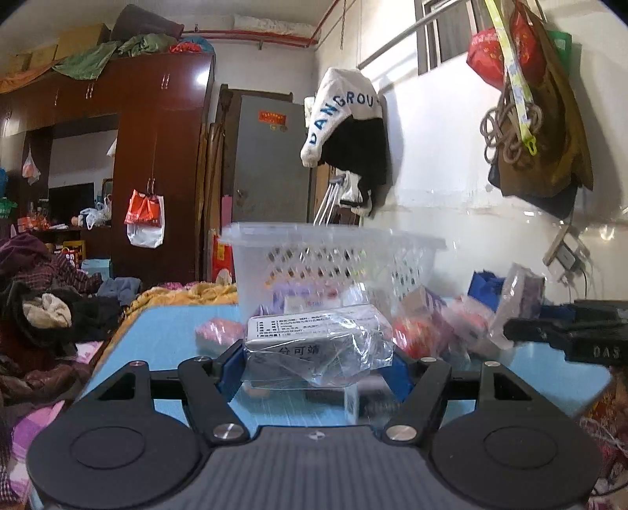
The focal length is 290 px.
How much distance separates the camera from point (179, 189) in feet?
7.109

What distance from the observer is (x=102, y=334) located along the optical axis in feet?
2.793

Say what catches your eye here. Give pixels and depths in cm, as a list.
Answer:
- blue table (164, 332): 32.7 cm
- white lattice basket (334, 263): 31.8 cm

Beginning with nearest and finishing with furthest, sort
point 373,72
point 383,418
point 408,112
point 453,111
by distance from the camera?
1. point 383,418
2. point 453,111
3. point 408,112
4. point 373,72

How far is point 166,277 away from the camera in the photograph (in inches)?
89.55

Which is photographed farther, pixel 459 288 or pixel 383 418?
pixel 459 288

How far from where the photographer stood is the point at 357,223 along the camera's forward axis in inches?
68.74

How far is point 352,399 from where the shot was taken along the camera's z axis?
0.187 meters

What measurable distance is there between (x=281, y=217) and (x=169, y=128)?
4.503 ft

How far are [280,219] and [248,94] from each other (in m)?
1.400

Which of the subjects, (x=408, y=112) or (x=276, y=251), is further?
(x=408, y=112)

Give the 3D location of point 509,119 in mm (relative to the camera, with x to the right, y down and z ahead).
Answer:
(474, -387, 510)

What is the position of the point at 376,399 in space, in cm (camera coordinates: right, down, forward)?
(4.3, 8.2, 18.4)

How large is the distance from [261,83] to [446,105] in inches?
92.83

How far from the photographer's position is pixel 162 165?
206.7cm

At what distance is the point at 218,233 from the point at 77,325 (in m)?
1.971

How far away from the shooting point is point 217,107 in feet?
8.214

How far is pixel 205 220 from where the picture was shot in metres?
2.530
